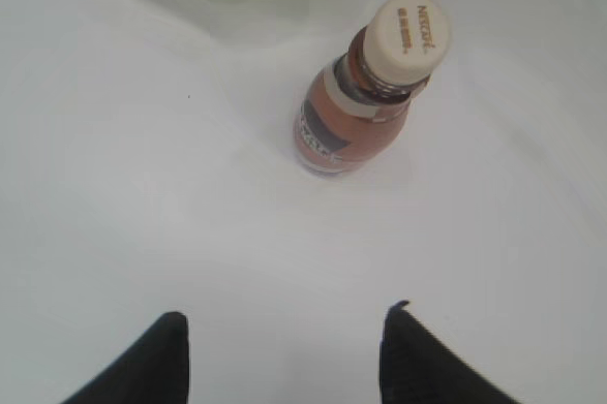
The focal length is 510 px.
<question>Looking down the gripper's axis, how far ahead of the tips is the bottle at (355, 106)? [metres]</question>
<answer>0.146 metres</answer>
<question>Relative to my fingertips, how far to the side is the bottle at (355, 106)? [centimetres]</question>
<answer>3.4 centimetres to the right</answer>
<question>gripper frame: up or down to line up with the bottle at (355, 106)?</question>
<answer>up</answer>
